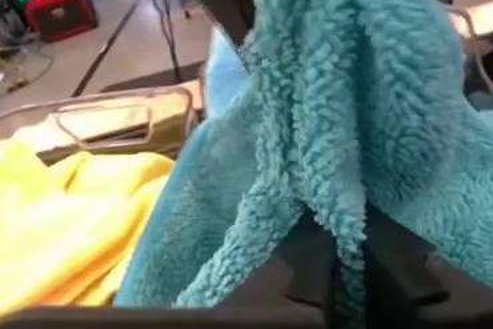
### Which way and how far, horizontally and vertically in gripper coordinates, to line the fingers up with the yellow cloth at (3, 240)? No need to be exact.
left 0.14 metres / down 0.04 metres

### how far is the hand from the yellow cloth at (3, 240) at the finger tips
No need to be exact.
0.16 metres

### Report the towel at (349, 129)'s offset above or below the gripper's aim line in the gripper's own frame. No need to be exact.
up 0.03 metres

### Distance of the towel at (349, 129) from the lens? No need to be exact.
0.09 metres

